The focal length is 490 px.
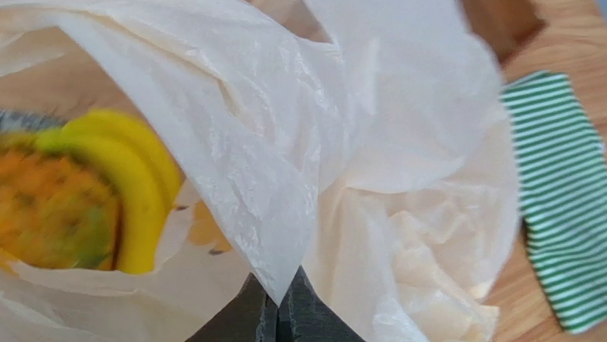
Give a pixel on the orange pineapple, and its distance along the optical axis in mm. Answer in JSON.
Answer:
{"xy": [46, 208], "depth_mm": 239}

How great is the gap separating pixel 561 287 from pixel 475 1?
328mm

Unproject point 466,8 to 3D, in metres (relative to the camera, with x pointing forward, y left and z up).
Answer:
(0.576, -0.183, 0.182)

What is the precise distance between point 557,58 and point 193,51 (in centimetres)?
68.3

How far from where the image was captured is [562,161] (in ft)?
2.005

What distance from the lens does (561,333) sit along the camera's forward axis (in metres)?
0.526

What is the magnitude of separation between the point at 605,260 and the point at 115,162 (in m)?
0.554

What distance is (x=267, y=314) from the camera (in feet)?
0.314

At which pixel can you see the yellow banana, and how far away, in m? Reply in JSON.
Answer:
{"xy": [126, 174], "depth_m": 0.289}

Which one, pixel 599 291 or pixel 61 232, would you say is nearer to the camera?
pixel 61 232

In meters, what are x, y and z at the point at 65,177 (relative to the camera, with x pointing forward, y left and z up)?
(0.256, 0.127, -0.003)

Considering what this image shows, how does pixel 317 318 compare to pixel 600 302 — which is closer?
pixel 317 318

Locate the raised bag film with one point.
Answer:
(245, 101)

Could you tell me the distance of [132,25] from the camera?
5.03 inches

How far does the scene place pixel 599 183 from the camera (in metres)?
0.621

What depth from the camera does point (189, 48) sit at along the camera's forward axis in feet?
0.430

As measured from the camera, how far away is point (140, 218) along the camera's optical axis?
283 millimetres

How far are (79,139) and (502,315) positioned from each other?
42.8cm

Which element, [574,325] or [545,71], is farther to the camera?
[545,71]

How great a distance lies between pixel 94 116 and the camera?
1.012ft
